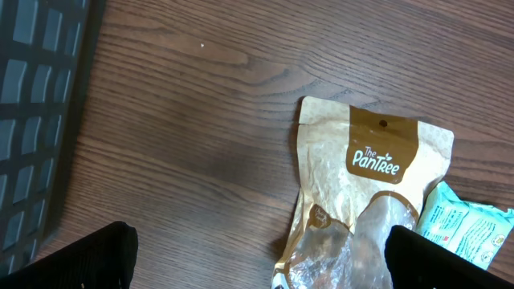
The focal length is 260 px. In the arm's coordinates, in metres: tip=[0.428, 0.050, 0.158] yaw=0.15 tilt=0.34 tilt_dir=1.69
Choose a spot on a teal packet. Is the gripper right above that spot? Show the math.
Teal packet: pixel (467, 225)
Going straight down, the gripper lands at: (255, 160)
Offset right in the image ≈ 0.197 m
Offset up in the image ≈ -0.056 m
Image right, in the arm's axes = (cos(yaw), sin(yaw)) = (cos(0.15), sin(0.15)) = (0.989, 0.149)
Image up, in the arm's axes = (-sin(yaw), cos(yaw)) = (-0.149, 0.989)
Move = offset right × image right + offset up × image up = 0.197 × (0.989, 0.149) + (-0.056) × (-0.149, 0.989) = (0.203, -0.026) m
Goal = tip + move = (0.428, 0.050) + (0.203, -0.026) = (0.631, 0.024) m
Distance to move = √(0.203² + (-0.026)²) = 0.205 m
Lined up (within 0.02 m)? 0.205 ≥ 0.02, so no
